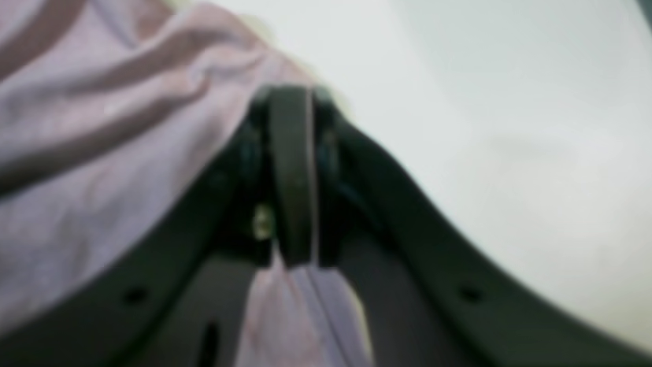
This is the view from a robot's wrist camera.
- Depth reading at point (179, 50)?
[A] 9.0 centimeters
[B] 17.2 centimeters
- [B] 17.2 centimeters
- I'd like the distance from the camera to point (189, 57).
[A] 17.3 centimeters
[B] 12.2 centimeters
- [A] 17.3 centimeters
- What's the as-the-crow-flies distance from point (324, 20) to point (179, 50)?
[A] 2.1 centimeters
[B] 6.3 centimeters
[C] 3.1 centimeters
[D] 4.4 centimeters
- [B] 6.3 centimeters
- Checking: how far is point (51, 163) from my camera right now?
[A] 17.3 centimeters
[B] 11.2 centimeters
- [A] 17.3 centimeters
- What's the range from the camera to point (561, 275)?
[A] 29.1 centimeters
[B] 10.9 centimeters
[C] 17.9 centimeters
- [C] 17.9 centimeters
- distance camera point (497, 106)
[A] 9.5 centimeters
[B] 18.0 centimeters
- [B] 18.0 centimeters
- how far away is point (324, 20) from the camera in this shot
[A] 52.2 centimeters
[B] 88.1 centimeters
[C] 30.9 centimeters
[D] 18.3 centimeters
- [D] 18.3 centimeters
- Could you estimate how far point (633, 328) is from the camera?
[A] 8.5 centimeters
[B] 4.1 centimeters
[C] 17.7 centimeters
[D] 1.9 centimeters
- [C] 17.7 centimeters
